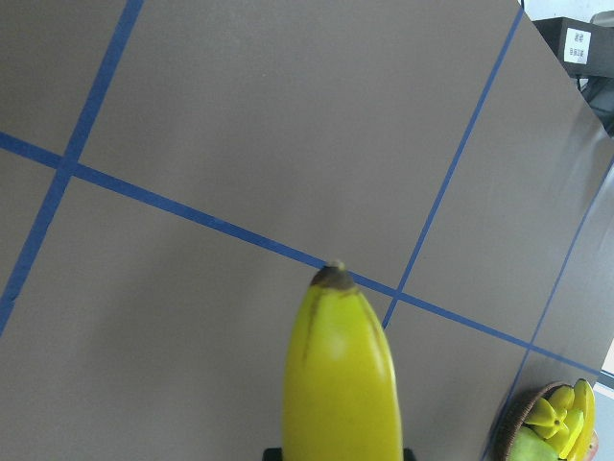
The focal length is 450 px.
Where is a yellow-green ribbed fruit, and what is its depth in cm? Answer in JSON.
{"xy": [342, 417], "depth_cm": 12.8}
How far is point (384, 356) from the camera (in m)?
0.14
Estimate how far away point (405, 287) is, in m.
0.56
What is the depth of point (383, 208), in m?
0.51
